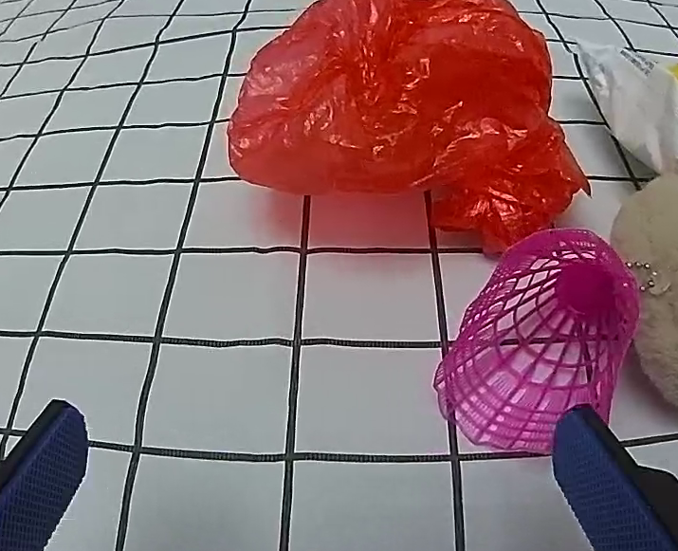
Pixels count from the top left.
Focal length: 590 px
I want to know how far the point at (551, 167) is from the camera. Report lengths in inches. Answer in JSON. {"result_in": 7.2}
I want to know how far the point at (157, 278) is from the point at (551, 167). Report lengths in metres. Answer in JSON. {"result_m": 0.142}
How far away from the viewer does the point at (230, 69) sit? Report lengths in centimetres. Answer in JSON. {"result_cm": 28.3}
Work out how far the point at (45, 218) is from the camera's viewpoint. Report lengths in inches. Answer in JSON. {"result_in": 8.7}
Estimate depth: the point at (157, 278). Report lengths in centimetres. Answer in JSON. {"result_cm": 20.1}
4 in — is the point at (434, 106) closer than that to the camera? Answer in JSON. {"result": false}
